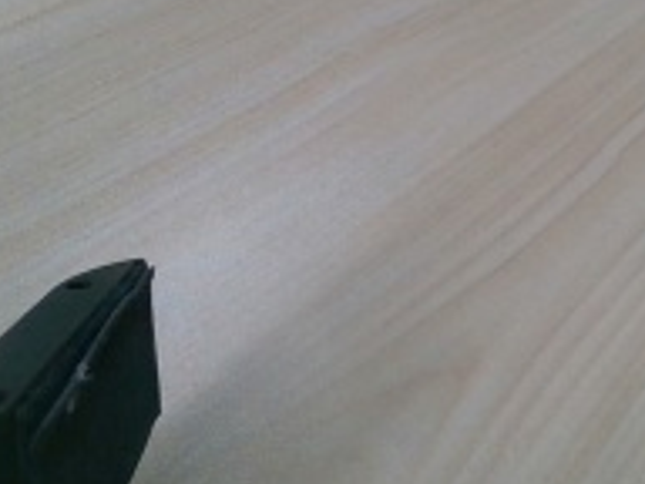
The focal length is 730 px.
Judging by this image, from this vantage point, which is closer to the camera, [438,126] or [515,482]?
[515,482]

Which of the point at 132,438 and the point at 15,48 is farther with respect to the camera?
the point at 15,48

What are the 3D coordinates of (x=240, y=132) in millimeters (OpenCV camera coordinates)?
(-18, -24, 165)

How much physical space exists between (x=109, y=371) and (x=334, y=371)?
68mm

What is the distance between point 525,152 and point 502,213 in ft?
0.07

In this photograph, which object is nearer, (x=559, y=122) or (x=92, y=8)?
(x=92, y=8)

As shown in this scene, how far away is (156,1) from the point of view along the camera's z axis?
177 mm

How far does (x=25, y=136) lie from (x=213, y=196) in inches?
1.57

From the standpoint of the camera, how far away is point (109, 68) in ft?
0.54

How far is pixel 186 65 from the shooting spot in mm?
170

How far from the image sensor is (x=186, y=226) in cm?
15.1

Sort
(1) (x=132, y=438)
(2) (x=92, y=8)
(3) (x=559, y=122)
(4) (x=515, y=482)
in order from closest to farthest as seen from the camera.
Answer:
(1) (x=132, y=438)
(4) (x=515, y=482)
(2) (x=92, y=8)
(3) (x=559, y=122)

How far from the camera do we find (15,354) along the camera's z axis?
7.3cm

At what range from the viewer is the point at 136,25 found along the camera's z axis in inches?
6.77

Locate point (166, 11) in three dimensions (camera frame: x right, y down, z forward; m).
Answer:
(-0.037, -0.055, 0.176)

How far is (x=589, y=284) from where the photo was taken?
17.0 cm

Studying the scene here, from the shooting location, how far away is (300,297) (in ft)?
0.49

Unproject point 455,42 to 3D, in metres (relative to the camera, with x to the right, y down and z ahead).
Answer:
(0.036, -0.054, 0.197)

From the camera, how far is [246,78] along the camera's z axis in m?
0.17

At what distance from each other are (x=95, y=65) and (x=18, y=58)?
1.6 centimetres

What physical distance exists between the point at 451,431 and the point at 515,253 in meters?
0.05

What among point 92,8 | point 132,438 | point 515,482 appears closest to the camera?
point 132,438

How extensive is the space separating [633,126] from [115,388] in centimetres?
16.7
